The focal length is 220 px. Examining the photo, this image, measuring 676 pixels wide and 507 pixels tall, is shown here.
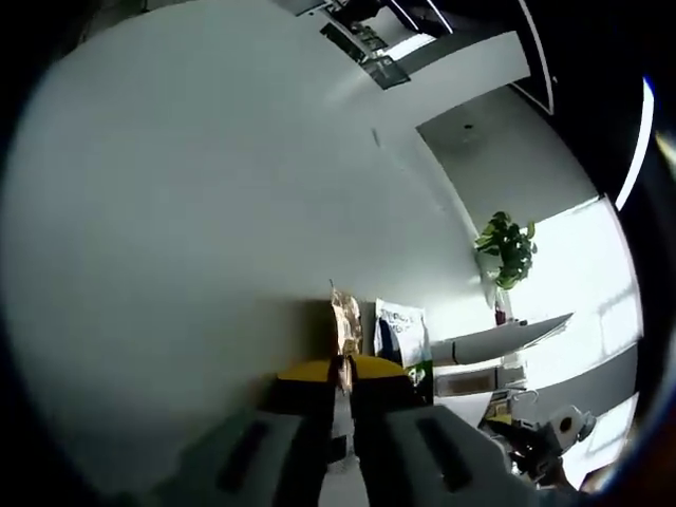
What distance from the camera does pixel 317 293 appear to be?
14.5 centimetres

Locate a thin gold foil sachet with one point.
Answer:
(344,324)

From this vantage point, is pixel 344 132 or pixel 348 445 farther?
pixel 344 132

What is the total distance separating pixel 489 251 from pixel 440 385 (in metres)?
0.856

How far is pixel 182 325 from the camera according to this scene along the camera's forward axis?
77 millimetres

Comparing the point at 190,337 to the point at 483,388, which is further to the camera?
the point at 483,388

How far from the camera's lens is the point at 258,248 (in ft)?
0.401

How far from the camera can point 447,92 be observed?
77.84 inches

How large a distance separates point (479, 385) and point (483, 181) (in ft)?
9.432

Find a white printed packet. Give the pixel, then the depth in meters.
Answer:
[402, 332], 0.199 meters

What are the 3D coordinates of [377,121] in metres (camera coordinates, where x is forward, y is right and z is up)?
(0.407, 0.074, 0.277)

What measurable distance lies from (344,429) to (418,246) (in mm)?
263

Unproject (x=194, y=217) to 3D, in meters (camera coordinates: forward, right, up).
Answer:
(0.097, -0.077, 0.019)

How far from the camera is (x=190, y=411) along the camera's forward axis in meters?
0.063

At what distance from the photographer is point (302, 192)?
0.542 feet

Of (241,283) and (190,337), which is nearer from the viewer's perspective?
(190,337)

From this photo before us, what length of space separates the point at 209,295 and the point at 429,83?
2.933 m

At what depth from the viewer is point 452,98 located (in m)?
2.051

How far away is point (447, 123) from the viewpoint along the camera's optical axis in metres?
2.721

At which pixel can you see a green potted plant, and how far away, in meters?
(507, 246), 0.798 meters
